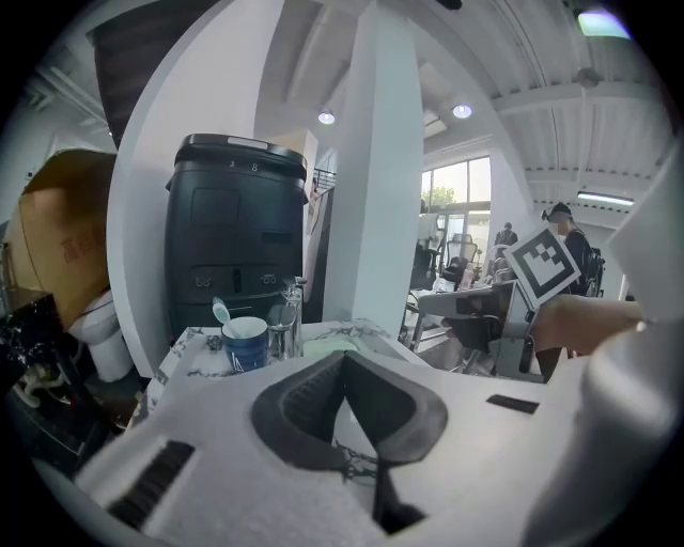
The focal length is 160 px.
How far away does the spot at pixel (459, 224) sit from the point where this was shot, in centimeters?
Looks like 426.7 cm.
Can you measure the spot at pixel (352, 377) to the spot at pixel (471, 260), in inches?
Close to 114.1 in.
